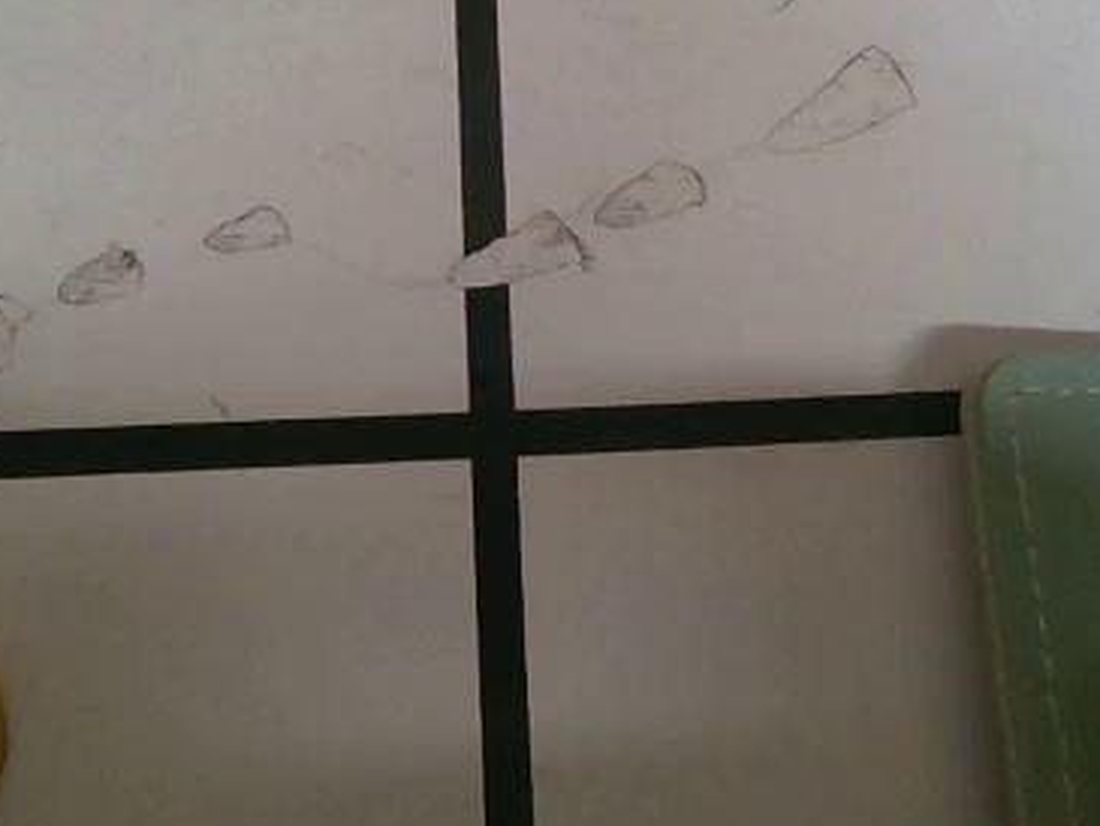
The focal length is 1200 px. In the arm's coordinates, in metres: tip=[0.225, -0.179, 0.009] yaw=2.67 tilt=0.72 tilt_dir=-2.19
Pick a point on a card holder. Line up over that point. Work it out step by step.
Card holder: at (1068, 661)
Going straight down, the gripper lands at: (562, 673)
Offset right in the picture ≈ 0.042 m
Offset up in the picture ≈ 0.000 m
Picture right, in the arm's axes = (cos(yaw), sin(yaw)) = (cos(2.67), sin(2.67)) = (-0.891, 0.454)
Picture up, in the arm's axes = (-sin(yaw), cos(yaw)) = (-0.454, -0.891)
Move = offset right * picture right + offset up * picture up = 0.042 * (-0.891, 0.454) + 0.000 * (-0.454, -0.891) = (-0.037, 0.019) m
New position = tip + move = (0.225, -0.179) + (-0.037, 0.019) = (0.188, -0.160) m
Length of the move = sqrt((-0.037)^2 + 0.019^2) = 0.042 m
Lined up before moving (within 0.02 m)? 0.042 >= 0.02, so no
